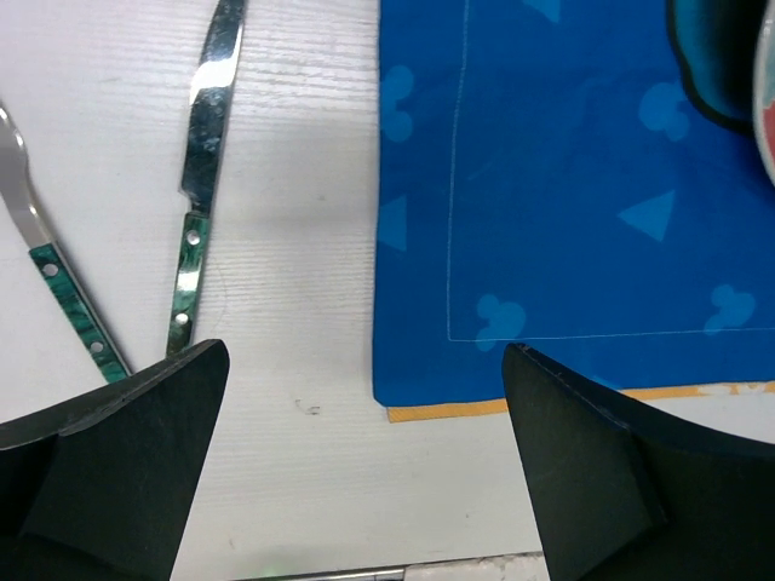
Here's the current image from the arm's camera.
Query: Am I to the right of the knife at column 213, row 78, meaning I should slide left?
Result: Yes.
Query: Forward gap along the tool axis between gripper tips and the knife at column 213, row 78?
Result: 140 millimeters.
